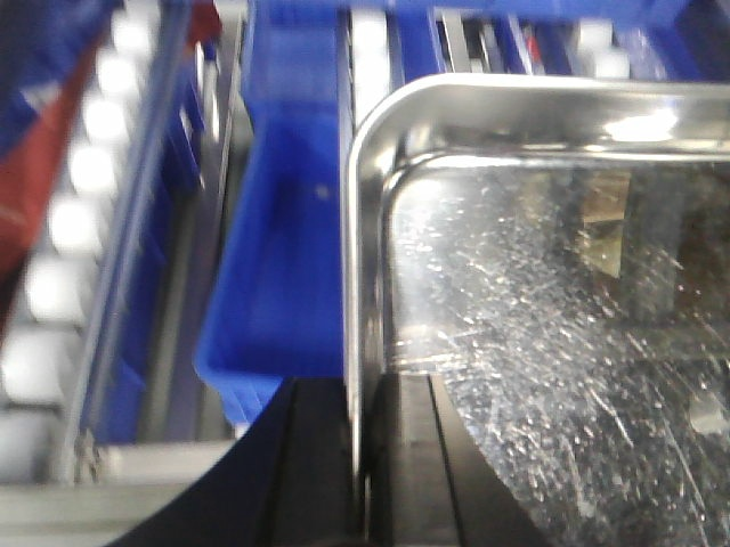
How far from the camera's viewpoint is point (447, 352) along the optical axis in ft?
0.477

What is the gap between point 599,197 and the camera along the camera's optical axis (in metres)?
0.167

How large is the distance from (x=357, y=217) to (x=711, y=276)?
0.108 metres

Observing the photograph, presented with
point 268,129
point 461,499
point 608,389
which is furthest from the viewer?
point 268,129

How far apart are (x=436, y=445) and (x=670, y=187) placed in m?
0.134

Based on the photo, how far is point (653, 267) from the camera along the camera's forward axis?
162 millimetres

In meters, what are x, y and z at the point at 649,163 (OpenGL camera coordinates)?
(0.094, 0.027, -0.181)

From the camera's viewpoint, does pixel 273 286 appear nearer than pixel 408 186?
No

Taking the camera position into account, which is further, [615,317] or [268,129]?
[268,129]

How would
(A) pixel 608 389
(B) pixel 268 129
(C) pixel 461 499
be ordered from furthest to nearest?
(B) pixel 268 129
(A) pixel 608 389
(C) pixel 461 499

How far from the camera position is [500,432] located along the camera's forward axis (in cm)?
14.3

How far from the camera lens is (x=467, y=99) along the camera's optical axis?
170mm

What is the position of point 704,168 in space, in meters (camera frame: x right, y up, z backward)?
(0.118, 0.027, -0.191)

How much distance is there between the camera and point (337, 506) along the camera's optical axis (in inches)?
3.10

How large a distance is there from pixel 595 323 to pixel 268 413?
9.9 centimetres

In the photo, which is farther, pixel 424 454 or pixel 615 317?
pixel 615 317

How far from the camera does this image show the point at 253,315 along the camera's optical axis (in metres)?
0.810

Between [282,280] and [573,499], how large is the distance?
71.9 cm

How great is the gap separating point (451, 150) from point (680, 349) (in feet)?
0.276

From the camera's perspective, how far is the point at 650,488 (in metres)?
0.150

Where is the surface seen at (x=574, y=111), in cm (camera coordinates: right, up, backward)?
(7.0, 4.3, -18.0)

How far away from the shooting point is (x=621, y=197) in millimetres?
168

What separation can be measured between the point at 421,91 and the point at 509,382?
8.5 centimetres
